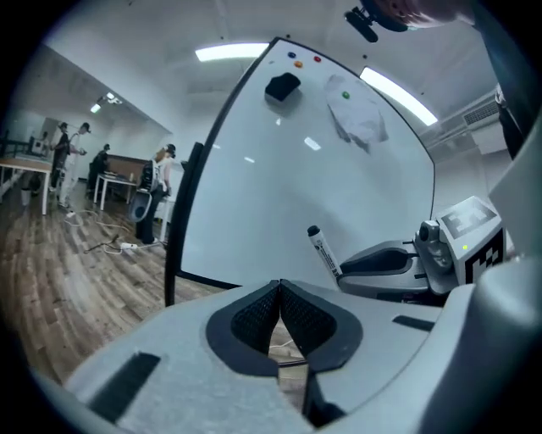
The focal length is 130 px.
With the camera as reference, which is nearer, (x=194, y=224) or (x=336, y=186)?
(x=194, y=224)

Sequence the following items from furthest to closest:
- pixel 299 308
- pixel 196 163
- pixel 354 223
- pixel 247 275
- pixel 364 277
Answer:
pixel 354 223 → pixel 247 275 → pixel 196 163 → pixel 364 277 → pixel 299 308

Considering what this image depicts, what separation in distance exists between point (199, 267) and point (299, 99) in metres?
0.52

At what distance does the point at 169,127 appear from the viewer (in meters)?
2.09

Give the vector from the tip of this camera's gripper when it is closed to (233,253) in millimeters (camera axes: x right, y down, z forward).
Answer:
(-109, 31, 178)

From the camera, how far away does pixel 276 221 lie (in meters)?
0.30

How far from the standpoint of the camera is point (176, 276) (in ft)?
0.86

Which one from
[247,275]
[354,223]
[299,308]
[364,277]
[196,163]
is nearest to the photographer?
[299,308]

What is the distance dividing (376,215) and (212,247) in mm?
507

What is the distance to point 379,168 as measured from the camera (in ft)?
1.18

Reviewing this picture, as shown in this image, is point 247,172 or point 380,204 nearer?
point 247,172

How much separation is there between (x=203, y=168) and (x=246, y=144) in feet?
0.36

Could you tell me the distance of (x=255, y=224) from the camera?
0.961 ft

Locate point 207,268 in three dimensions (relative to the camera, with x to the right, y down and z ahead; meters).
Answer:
(-0.168, 0.124, 0.278)

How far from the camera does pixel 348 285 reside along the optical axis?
0.13 meters

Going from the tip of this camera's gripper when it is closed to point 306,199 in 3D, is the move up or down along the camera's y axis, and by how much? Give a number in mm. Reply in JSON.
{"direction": "up", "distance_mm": 98}

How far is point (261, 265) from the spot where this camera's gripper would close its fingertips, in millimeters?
212

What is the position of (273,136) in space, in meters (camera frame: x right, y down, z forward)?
(-0.005, -0.195, 0.280)

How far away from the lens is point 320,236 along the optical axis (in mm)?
141

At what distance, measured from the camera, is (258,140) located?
274 mm

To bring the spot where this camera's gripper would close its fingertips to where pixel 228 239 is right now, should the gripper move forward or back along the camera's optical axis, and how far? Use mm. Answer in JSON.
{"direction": "forward", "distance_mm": 173}

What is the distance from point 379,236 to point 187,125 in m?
3.69

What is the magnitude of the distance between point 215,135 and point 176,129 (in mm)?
3376

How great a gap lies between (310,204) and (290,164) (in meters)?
0.11

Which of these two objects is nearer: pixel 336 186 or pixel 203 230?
pixel 203 230

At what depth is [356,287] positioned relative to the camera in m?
0.12

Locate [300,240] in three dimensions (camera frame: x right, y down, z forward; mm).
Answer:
(62, 58, 321)
